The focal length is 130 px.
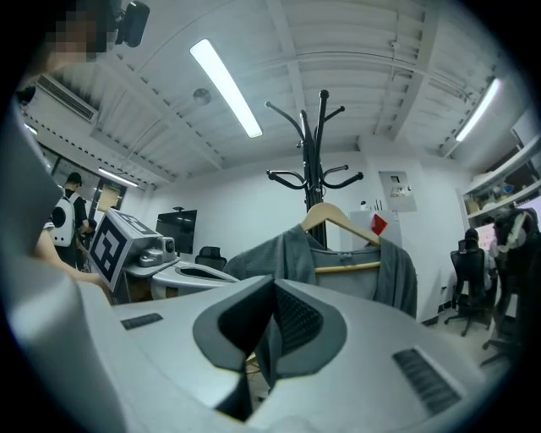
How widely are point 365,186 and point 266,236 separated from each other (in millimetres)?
1589

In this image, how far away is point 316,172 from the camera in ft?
1.100

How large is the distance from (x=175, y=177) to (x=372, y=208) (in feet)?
14.350

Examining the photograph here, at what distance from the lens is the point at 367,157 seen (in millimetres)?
1503

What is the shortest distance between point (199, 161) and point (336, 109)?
2663 millimetres

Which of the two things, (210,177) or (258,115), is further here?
(210,177)

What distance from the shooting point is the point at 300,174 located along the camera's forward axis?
6.282 ft

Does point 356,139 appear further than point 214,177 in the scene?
No

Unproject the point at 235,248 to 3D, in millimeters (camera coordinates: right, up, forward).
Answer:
(-582, -508, 1901)

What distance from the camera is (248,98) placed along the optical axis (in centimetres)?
122.5

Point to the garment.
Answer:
(287, 249)

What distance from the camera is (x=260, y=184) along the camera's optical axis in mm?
2072

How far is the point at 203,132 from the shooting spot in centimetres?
169.8

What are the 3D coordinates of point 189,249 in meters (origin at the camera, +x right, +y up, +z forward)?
(-1.258, -0.508, 1.699)

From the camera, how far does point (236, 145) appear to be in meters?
2.023

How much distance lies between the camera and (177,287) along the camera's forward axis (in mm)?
101

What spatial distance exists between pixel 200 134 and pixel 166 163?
143.3cm

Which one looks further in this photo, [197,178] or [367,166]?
[197,178]
